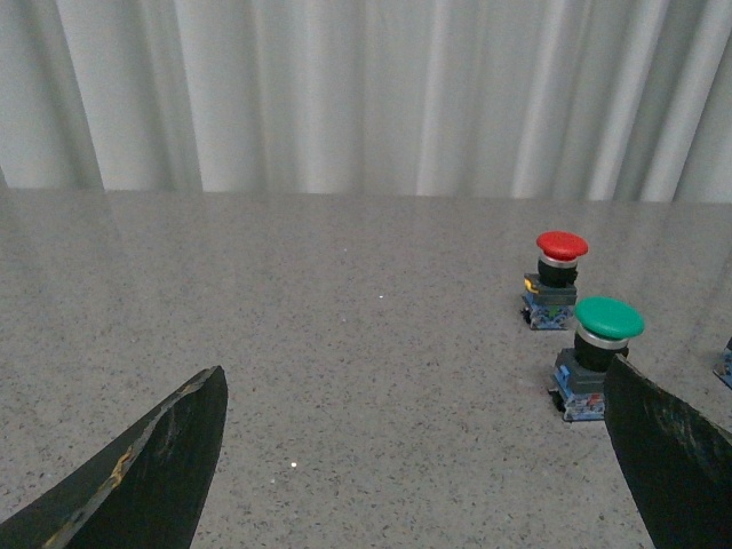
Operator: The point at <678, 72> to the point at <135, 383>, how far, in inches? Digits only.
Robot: 28.6
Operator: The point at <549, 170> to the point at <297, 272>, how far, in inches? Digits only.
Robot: 16.6
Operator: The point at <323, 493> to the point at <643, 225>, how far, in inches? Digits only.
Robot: 21.7
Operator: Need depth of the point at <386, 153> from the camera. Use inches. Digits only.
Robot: 26.0
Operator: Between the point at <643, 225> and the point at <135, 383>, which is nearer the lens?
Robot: point at <135, 383>
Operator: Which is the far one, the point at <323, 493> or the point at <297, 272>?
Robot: point at <297, 272>
